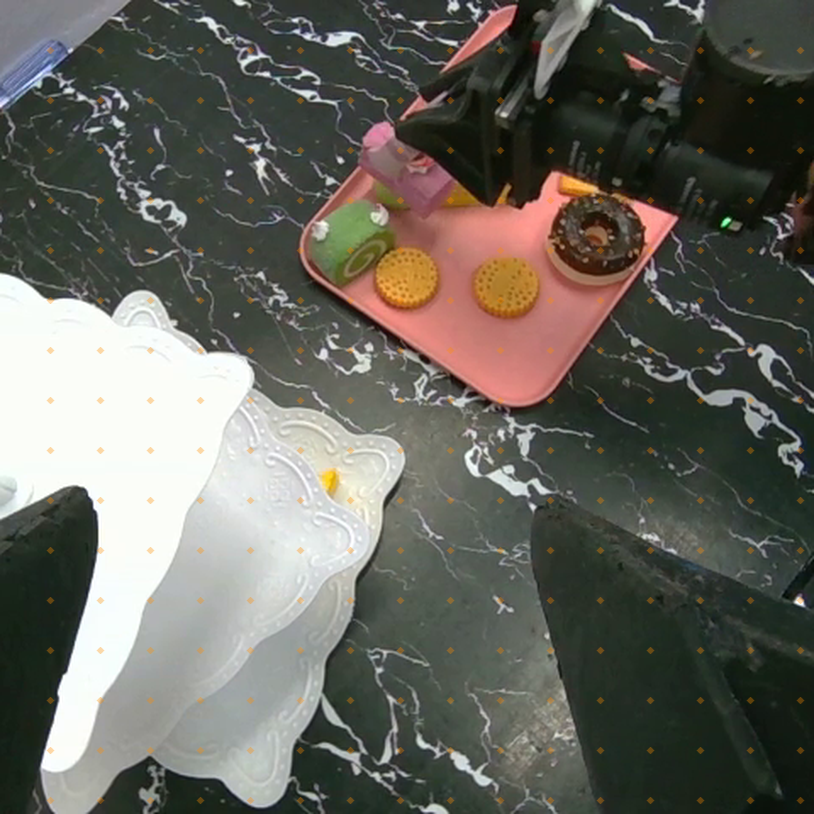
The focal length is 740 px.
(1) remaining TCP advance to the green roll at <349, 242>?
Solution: around 34.4 cm
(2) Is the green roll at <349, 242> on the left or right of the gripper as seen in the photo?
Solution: right
